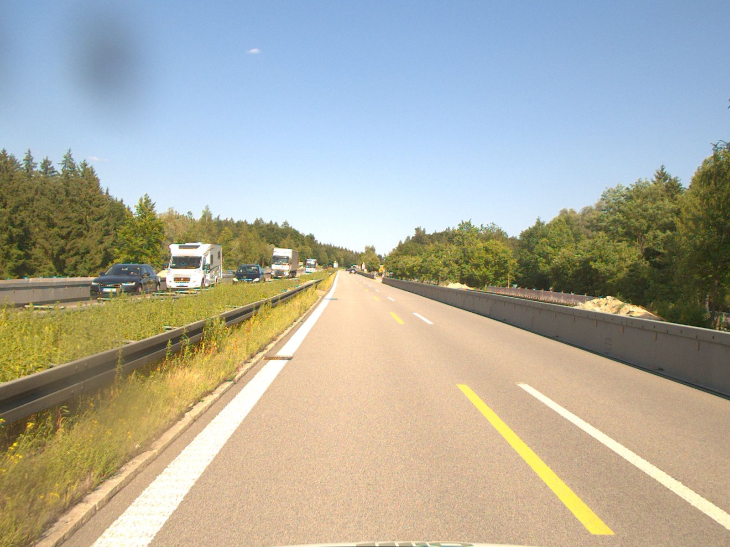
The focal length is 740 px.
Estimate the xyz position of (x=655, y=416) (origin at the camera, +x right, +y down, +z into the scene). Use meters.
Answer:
(3.17, 1.49, 7.99)

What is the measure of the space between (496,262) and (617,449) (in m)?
62.0

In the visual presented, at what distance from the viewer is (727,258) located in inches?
1019

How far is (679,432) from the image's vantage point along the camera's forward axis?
7.14 metres

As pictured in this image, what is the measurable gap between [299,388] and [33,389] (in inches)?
185

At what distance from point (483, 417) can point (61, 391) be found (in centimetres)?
421

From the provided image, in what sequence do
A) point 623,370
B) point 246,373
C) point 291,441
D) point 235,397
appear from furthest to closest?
point 623,370, point 246,373, point 235,397, point 291,441

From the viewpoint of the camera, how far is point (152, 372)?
28.5 feet

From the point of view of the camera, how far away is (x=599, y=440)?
269 inches

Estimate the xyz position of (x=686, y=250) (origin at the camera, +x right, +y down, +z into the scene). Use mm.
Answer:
(11473, -789, 26096)

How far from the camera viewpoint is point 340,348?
49.3 feet

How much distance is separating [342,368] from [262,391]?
8.50 ft

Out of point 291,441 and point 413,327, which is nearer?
point 291,441

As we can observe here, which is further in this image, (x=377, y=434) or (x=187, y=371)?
(x=187, y=371)

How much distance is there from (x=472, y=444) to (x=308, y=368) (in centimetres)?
527

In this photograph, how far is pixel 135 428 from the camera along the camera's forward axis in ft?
20.5

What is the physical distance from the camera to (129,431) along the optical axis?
5.79 m

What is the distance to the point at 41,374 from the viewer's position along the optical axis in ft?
19.0

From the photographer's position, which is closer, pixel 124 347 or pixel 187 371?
pixel 124 347

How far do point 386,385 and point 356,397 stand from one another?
1.10 metres

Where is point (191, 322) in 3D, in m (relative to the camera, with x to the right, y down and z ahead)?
(-2.55, 0.70, 10.90)

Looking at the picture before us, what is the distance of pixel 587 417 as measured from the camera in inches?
309

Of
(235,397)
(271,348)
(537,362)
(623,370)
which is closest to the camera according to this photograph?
(235,397)
